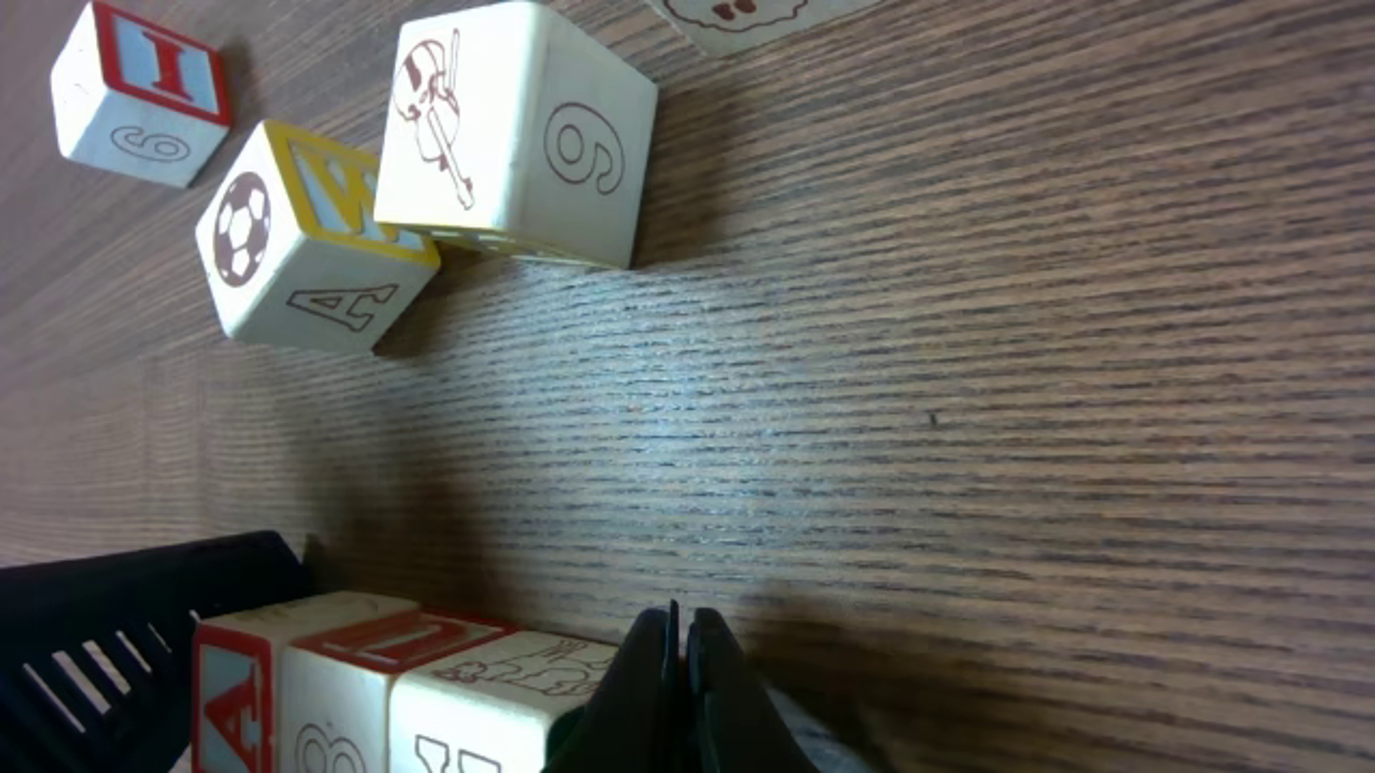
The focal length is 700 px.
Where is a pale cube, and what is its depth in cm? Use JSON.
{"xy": [316, 271], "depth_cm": 12.4}
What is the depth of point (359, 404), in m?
0.154
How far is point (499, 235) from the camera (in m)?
0.094
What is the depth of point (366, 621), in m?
0.126
